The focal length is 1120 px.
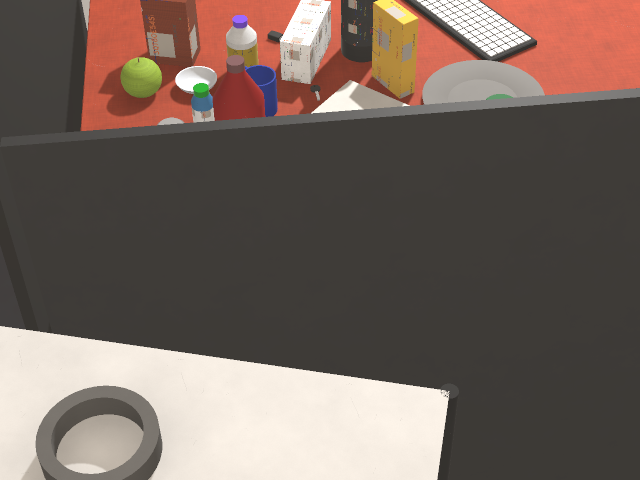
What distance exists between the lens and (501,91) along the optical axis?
7.503 ft

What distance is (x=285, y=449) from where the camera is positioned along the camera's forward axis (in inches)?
37.10

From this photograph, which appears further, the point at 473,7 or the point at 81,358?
the point at 473,7

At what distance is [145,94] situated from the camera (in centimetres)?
226.3

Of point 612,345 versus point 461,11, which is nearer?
point 612,345

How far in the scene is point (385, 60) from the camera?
7.426 feet

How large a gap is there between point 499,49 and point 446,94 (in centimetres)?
18.4

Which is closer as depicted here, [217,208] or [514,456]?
[217,208]

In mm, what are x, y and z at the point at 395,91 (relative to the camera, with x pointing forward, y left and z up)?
(2282, -153, 302)

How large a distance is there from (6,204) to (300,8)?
89.4 centimetres

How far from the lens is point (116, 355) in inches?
40.03

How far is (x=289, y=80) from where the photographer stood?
2.327 m

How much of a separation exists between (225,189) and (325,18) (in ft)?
2.768

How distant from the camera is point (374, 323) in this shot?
6.076ft

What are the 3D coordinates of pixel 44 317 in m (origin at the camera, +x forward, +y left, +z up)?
(1.921, 0.471, -0.133)

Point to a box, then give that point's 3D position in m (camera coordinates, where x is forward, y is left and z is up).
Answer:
[305, 41], at (2.261, 0.029, 0.400)

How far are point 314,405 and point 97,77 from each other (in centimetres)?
152.6

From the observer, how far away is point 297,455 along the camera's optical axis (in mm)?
938
